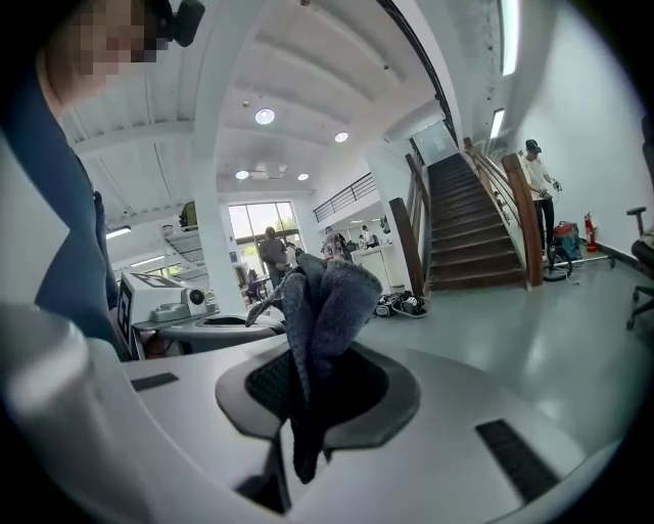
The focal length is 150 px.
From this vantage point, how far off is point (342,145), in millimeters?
The depth is 6257 mm.
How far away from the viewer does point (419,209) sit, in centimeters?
Maybe 255.0 cm.
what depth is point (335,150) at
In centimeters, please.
It's 651.6 cm away.
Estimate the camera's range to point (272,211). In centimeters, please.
Estimated at 775.8 cm.
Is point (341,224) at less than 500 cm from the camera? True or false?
false
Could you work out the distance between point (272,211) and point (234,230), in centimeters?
They're about 228.1 cm apart.
